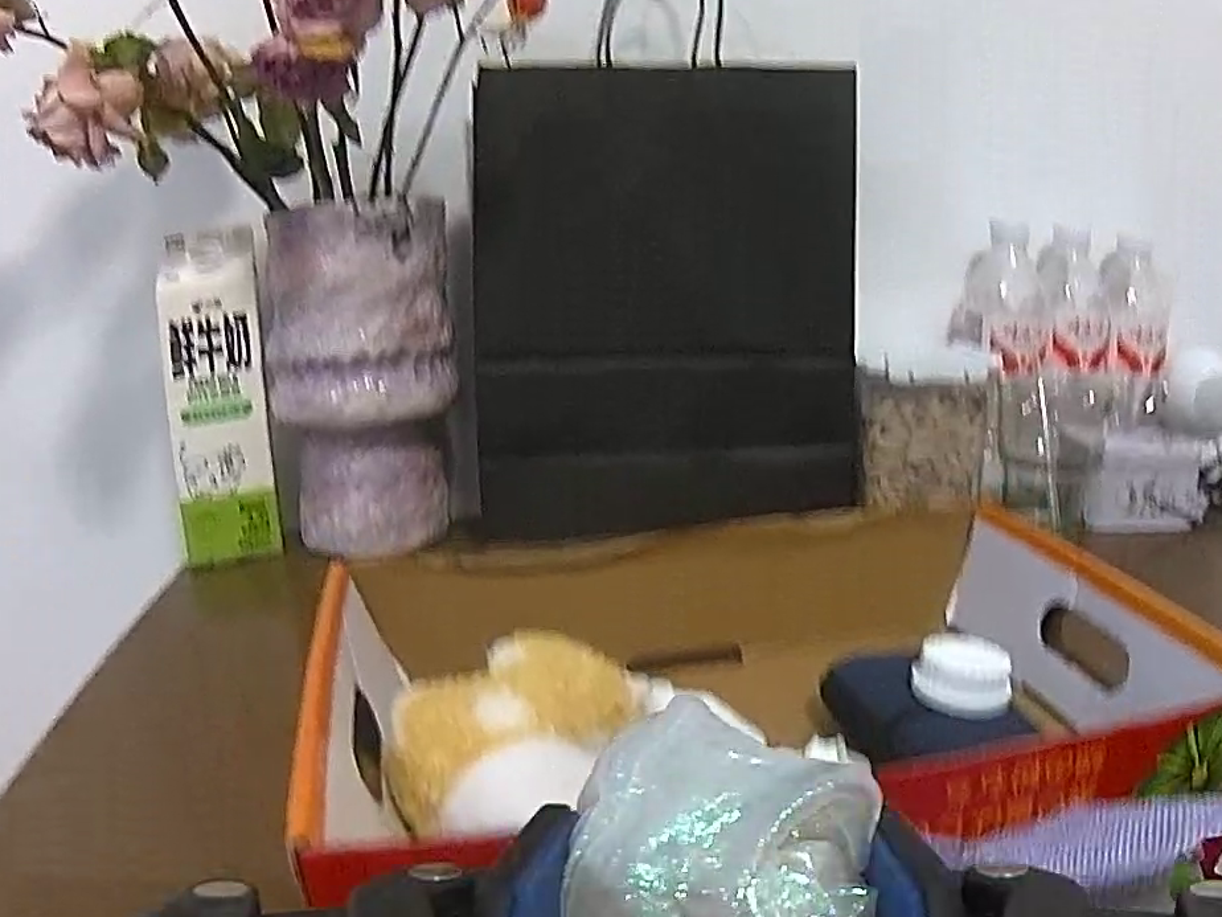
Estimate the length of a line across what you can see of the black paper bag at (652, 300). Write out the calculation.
Physical span: about 25.1 cm
Endpoints: (471, 304), (854, 297)
Span in pixels = sqrt((854 - 471)^2 + (304 - 297)^2) = 383 px
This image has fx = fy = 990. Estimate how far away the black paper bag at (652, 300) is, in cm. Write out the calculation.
Depth = focal length * physical span / span in pixels = 990 * 25.1 / 383 = 64.9 cm
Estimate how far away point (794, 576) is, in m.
0.495
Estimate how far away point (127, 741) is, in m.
0.409
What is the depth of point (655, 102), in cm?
58.3
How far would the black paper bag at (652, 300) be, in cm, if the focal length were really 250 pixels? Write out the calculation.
Depth = focal length * physical span / span in pixels = 250 * 25.1 / 383 = 16.4 cm
